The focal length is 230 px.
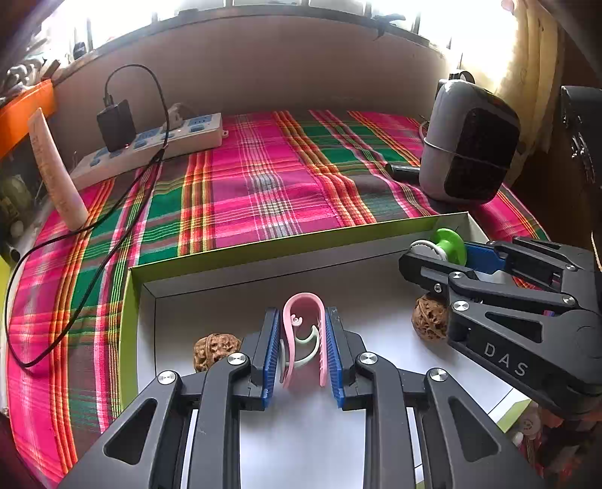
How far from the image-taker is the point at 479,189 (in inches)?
7.25

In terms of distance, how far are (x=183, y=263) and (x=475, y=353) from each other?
140mm

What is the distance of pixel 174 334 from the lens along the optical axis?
0.384 ft

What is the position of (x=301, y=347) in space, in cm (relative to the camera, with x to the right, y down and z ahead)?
(0.0, 4.6, 10.9)

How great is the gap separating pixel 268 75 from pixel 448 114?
1.078 feet

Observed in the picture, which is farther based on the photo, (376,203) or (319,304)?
(376,203)

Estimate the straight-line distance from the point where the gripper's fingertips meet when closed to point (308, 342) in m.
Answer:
0.022

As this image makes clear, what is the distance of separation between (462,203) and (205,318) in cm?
26.0

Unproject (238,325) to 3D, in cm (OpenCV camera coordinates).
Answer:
(-3.6, 4.0, 12.5)

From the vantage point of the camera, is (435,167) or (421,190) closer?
(435,167)

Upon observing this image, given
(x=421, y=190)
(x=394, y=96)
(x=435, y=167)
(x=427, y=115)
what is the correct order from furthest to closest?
(x=427, y=115) > (x=394, y=96) > (x=421, y=190) > (x=435, y=167)

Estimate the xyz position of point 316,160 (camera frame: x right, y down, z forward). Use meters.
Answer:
(0.018, -0.106, 0.243)

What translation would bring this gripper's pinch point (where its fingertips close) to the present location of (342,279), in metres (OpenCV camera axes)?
(0.027, -0.019, 0.016)

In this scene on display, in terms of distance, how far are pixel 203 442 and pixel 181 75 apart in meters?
0.464

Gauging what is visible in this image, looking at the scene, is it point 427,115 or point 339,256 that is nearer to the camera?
point 339,256

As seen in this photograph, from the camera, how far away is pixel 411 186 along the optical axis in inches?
8.69

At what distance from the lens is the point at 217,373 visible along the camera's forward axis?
0.070 m

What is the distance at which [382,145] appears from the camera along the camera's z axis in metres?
0.286

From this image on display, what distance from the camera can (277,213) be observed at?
0.603 feet

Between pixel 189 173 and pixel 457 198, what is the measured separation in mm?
283

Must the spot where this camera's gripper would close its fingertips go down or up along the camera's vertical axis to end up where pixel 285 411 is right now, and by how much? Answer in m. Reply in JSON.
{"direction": "down", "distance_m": 0.044}

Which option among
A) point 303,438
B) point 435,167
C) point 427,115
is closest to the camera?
point 303,438

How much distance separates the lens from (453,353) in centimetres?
11.7

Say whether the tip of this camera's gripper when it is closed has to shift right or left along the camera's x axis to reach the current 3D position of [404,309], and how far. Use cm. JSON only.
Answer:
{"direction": "right", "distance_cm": 6.7}

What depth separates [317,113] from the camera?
351 millimetres

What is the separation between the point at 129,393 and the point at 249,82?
0.450 m

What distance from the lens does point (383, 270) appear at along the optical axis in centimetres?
15.2
